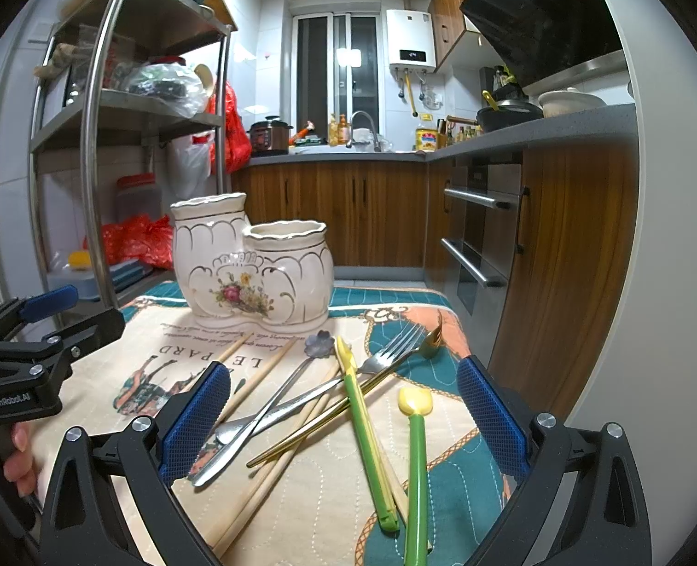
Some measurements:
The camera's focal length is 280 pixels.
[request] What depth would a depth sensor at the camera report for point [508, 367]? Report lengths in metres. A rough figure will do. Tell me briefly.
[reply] That's 0.6m.
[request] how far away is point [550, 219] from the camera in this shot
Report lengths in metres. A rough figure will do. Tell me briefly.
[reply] 0.4m from the camera.
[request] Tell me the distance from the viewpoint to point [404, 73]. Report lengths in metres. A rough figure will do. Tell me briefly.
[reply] Depth: 1.7m.
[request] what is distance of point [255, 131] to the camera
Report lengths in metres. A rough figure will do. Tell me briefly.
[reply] It's roughly 1.6m from the lens.
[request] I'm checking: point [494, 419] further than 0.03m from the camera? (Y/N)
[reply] Y
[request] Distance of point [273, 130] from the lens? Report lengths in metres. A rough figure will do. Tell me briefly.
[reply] Estimated at 1.6m.
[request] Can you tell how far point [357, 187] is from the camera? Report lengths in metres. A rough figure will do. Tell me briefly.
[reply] About 1.6m from the camera.
